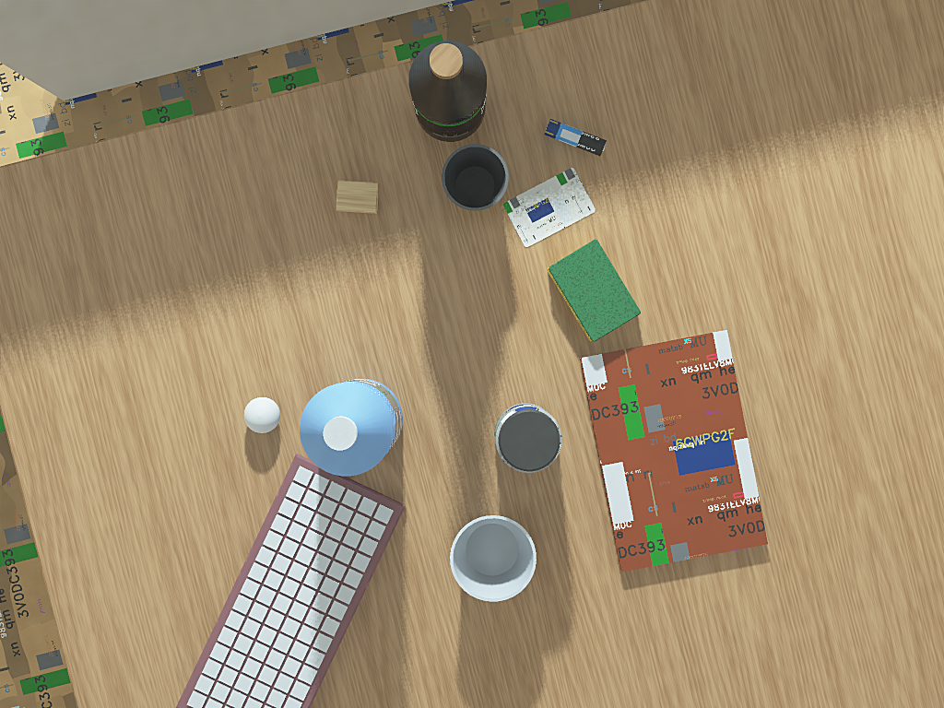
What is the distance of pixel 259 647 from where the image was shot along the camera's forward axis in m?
1.834

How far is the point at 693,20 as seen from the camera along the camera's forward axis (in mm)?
1849

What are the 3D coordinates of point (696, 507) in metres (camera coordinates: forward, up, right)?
(1.837, -0.164, 0.240)

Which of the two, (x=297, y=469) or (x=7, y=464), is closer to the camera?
(x=297, y=469)

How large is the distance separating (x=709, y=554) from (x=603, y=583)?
0.118 metres

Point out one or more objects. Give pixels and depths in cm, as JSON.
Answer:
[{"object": "ball", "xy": [262, 415], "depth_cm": 181.2}, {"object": "battery", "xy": [575, 137], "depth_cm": 183.1}]

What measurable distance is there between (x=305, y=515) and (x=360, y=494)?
0.207 feet

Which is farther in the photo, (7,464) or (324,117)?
(7,464)

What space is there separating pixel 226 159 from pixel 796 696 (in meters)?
0.845

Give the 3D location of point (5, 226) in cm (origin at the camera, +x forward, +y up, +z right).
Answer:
(184.9, 13.8, -50.2)

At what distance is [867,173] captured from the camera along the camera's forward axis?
1849mm

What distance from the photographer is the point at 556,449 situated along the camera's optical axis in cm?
172.4

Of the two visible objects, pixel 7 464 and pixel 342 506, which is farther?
pixel 7 464

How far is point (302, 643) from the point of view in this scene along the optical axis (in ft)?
6.027

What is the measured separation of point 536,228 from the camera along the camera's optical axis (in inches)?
72.78

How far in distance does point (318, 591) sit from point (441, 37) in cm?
112.5

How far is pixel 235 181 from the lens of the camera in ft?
6.067

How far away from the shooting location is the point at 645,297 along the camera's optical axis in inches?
72.82
